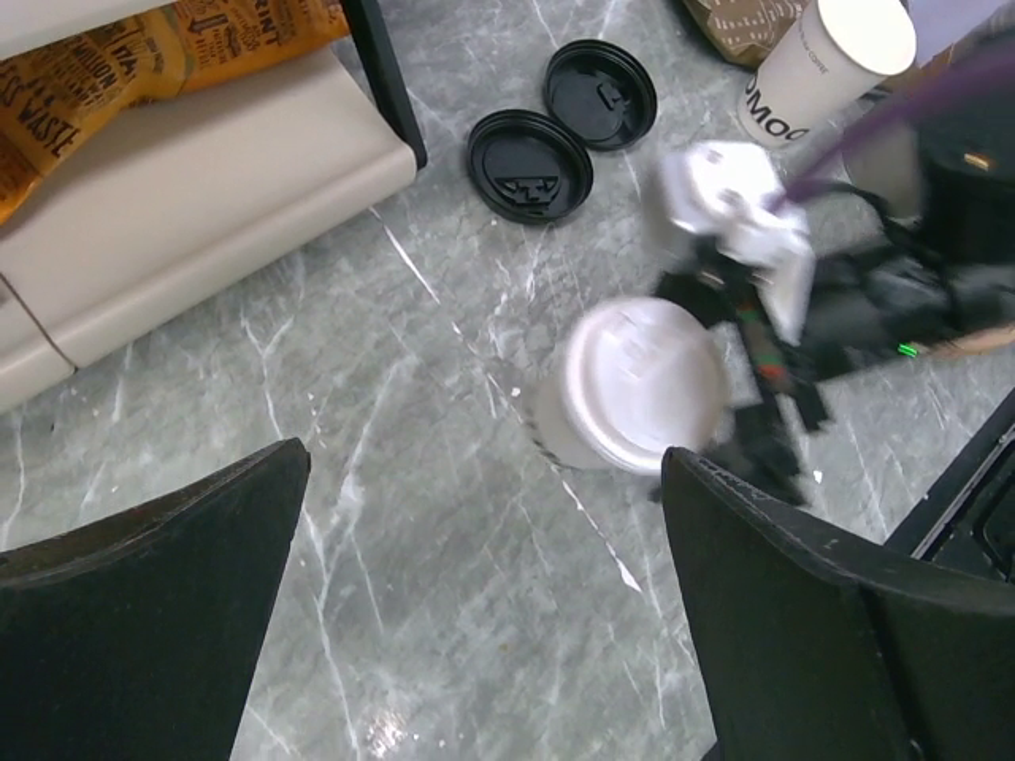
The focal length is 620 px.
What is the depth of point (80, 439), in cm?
32.4
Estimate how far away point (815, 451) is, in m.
0.470
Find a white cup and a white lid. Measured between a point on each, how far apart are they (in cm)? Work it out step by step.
White cup: at (636, 387), depth ≈ 28.9 cm
White lid: at (873, 30), depth ≈ 44.5 cm
Offset across the image ≈ 33.0 cm
Depth offset = 44.5 - 28.9 = 15.6 cm
Total distance = √(offset across the image² + depth offset²) = √(33.0² + 15.6²) = 36.5 cm
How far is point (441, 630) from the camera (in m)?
0.356
